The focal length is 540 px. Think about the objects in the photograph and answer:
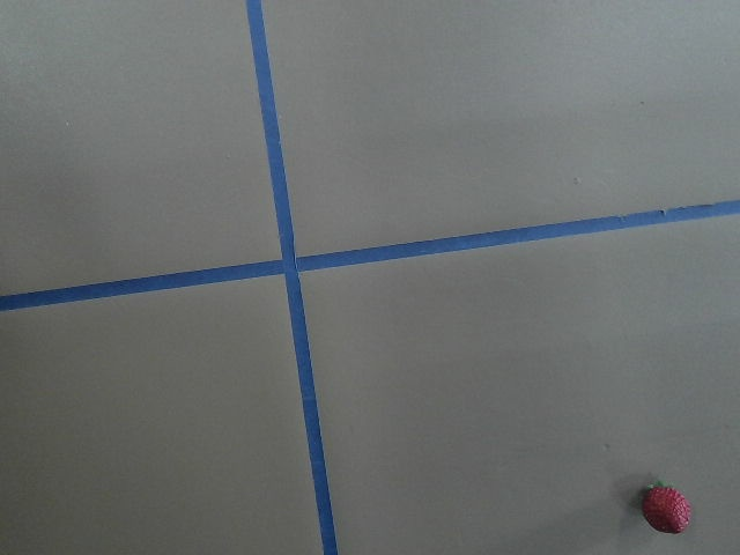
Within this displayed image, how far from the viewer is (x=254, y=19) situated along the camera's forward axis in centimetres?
36.4

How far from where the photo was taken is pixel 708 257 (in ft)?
1.26

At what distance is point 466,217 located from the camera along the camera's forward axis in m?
0.38

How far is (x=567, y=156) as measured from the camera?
0.38 meters

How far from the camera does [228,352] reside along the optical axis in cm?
37.2

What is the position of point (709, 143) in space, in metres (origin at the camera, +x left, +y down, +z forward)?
(-0.241, -0.097, 0.381)

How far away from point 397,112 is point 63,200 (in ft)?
0.77

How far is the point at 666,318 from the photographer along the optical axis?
38.4 centimetres

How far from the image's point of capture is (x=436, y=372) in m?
0.38

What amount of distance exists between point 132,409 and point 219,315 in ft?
0.29

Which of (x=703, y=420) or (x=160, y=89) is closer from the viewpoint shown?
(x=160, y=89)

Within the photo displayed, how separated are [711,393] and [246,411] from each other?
333mm

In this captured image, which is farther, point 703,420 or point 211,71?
point 703,420

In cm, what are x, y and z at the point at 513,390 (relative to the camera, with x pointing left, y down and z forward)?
(-10.2, 7.8, 38.2)

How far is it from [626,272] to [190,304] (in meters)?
0.31

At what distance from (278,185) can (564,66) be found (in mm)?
216

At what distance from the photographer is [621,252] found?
381 millimetres

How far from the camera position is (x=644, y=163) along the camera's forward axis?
0.38 metres

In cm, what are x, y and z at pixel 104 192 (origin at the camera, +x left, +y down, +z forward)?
(18.0, -6.0, 36.5)

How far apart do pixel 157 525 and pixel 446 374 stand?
0.748 ft
